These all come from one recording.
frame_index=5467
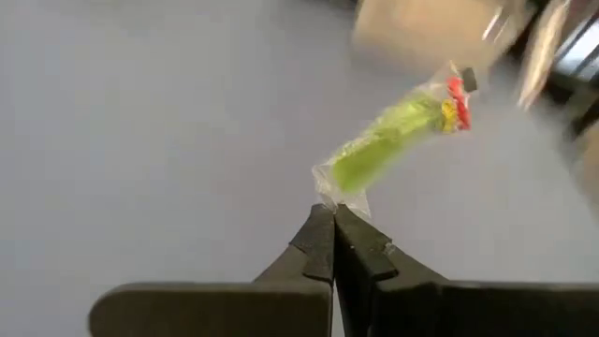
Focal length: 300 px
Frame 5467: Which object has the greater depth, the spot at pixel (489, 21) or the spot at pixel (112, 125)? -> The spot at pixel (489, 21) is farther.
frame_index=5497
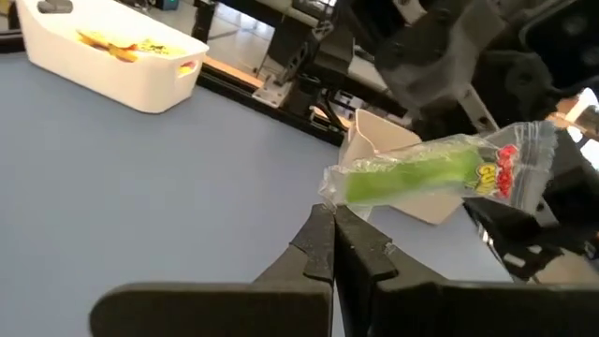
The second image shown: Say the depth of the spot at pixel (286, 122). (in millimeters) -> Roughly 543mm from the viewpoint.
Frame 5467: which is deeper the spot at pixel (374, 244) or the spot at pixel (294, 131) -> That would be the spot at pixel (294, 131).
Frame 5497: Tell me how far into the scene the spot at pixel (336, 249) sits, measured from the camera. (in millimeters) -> That's 86mm.
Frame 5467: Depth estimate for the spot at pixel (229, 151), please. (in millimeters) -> Estimated at 198mm.
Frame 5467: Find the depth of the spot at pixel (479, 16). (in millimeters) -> Roughly 340mm.
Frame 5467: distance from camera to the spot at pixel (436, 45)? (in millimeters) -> It's roughly 379mm from the lens.
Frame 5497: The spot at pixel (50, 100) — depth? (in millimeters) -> 334mm or so.
